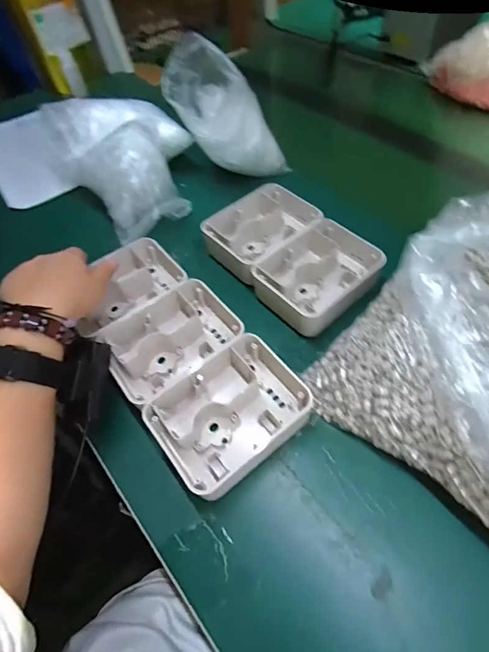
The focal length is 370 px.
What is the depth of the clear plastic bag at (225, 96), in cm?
50.1
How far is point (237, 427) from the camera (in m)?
0.324
